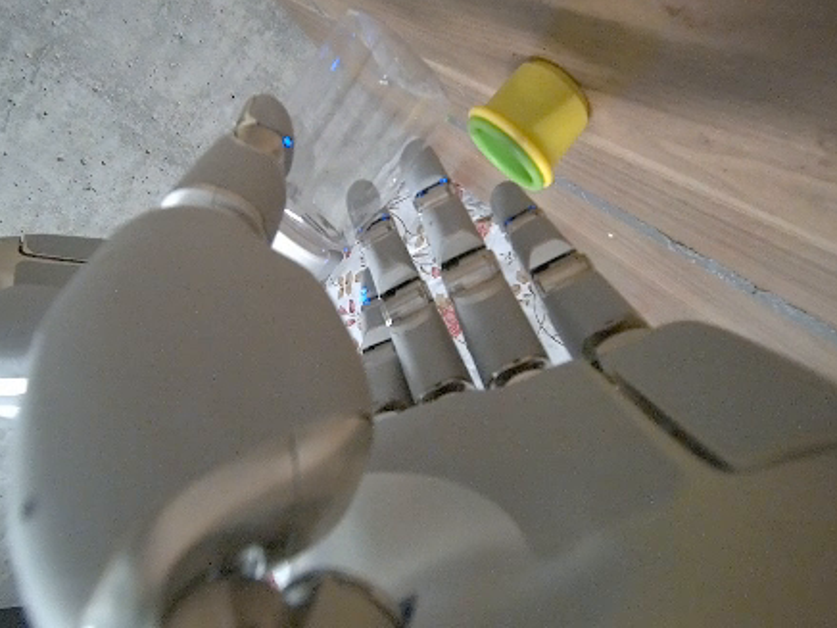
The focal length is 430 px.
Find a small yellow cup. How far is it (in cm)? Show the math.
Pixel: (526, 125)
Endpoints: (500, 89), (564, 152)
Apparent span = √((564 − 500)² + (152 − 89)²) = 90 px
True span ≈ 4.2 cm
Distance = focal length × true span / apparent span = 430 × 4.2 / 90 = 20.1 cm
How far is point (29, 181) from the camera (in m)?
0.66
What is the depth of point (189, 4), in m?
0.62
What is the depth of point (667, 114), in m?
0.17
